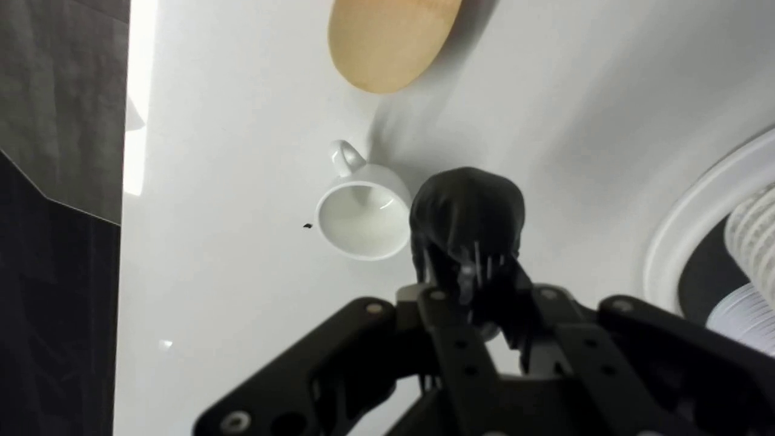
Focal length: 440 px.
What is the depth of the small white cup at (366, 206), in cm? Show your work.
Actual size ≈ 6.4 cm
Endpoints: (355, 258), (375, 164)
Size in the image = √((375 − 355)² + (258 − 164)²) = 96 px
Depth = focal length × actual size / size in the image = 440 × 6.4 / 96 = 29.3 cm
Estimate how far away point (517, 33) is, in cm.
24.4
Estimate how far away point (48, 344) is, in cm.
196.9
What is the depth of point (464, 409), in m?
0.077
